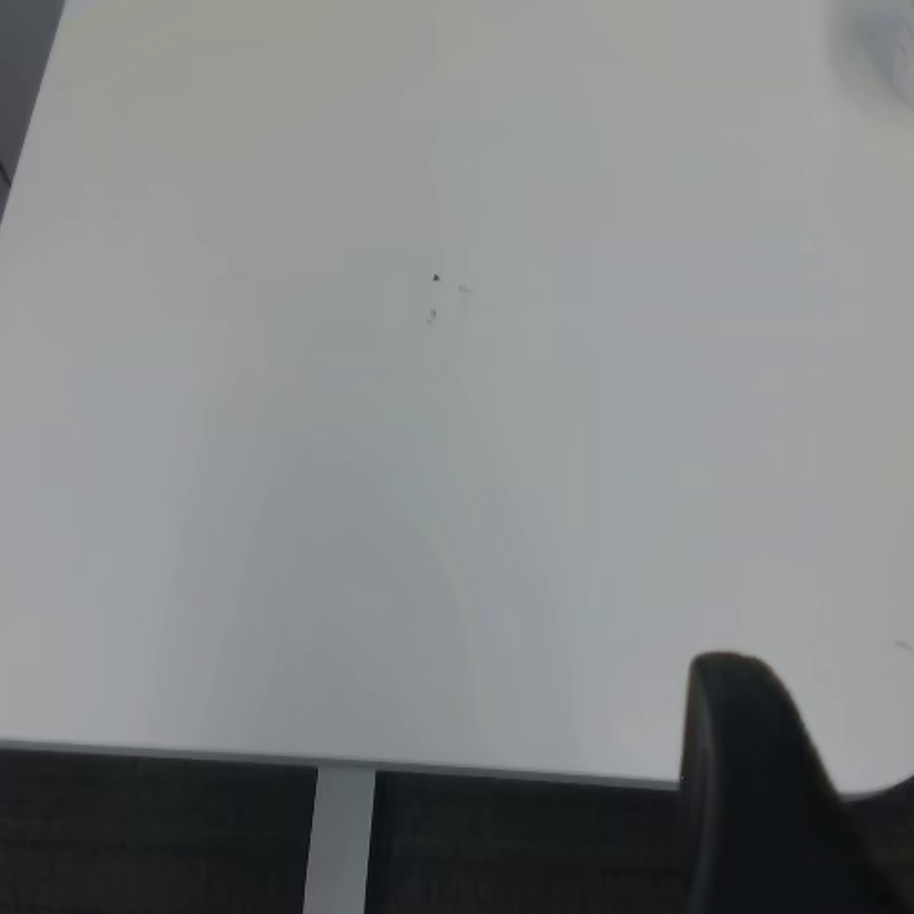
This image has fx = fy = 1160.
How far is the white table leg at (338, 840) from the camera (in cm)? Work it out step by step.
Physical span ≈ 5.7 cm
Edge pixels: (311, 838), (368, 844)
Span in the image = √((368 − 311)² + (844 − 838)²) = 57 px
Depth = focal length × physical span / span in the image = 1160 × 5.7 / 57 = 116.0 cm
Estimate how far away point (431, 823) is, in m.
1.190
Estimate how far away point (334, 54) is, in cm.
62.6
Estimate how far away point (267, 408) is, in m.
0.532
